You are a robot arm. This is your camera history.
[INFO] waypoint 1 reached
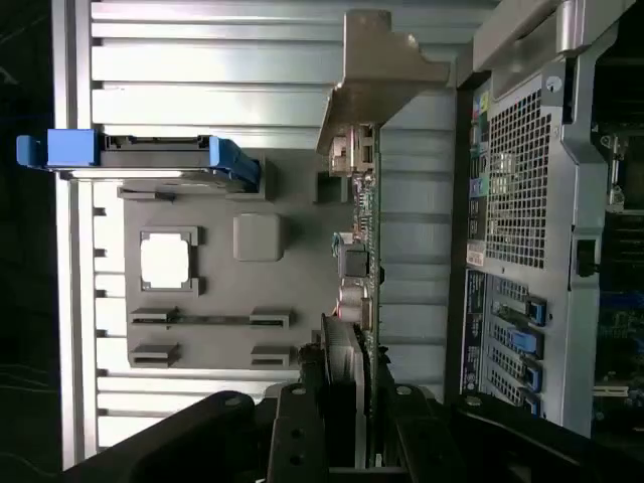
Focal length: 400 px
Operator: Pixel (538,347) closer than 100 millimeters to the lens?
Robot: no
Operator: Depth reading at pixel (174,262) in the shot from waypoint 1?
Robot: The depth is 359 millimeters.
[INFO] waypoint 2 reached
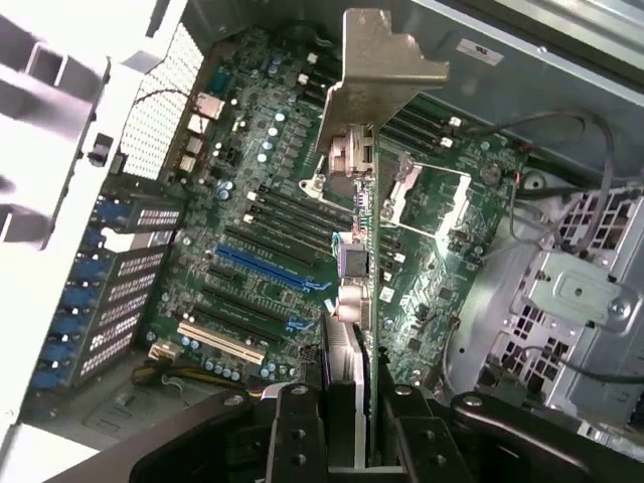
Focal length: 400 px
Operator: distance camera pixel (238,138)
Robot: Maybe 373 millimeters.
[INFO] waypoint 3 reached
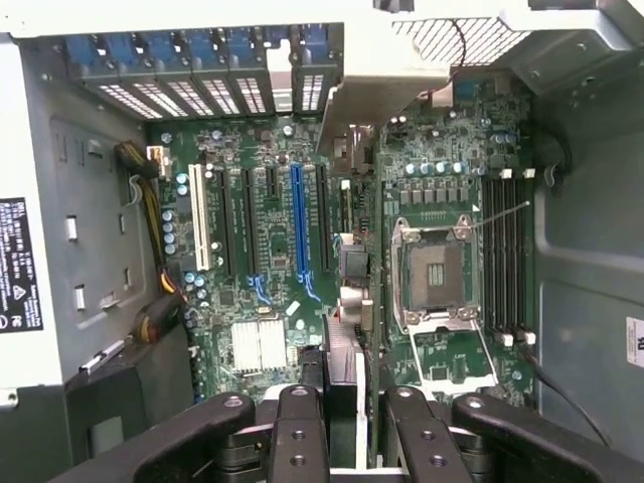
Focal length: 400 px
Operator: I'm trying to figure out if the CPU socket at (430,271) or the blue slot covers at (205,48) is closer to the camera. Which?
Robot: The blue slot covers, it seems.
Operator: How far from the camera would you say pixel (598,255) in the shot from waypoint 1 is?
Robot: 209 millimeters or so.
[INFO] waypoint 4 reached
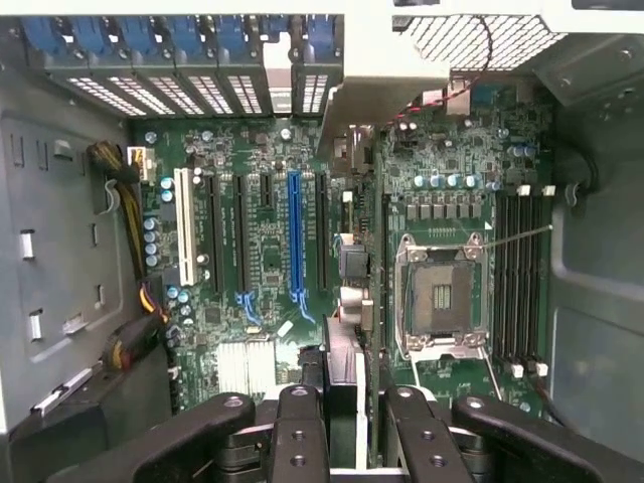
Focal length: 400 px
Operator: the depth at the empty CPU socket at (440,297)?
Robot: Close to 318 millimeters.
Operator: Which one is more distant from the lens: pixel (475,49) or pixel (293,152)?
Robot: Pixel (293,152) is the farther one.
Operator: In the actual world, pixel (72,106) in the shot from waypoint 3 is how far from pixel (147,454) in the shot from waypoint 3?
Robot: About 213 millimeters, straight-line.
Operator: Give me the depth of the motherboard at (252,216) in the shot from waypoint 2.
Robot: Somewhere near 372 millimeters.
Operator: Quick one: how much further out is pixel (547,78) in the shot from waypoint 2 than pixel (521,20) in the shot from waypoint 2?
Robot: My estimate is 37 millimeters.
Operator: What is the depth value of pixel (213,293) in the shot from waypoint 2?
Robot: It's 376 millimeters away.
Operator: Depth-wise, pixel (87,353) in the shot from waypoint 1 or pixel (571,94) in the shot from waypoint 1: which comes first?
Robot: The closer one is pixel (571,94) in the shot from waypoint 1.
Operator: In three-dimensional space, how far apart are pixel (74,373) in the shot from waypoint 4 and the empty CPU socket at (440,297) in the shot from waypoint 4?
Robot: The distance is about 254 millimeters.
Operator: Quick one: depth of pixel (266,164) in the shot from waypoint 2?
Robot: It's roughly 374 millimeters from the lens.
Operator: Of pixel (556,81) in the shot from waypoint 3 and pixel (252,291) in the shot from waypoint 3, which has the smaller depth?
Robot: The closer one is pixel (556,81) in the shot from waypoint 3.
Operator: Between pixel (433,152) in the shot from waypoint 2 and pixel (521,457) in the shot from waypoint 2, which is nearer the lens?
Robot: Pixel (521,457) in the shot from waypoint 2.
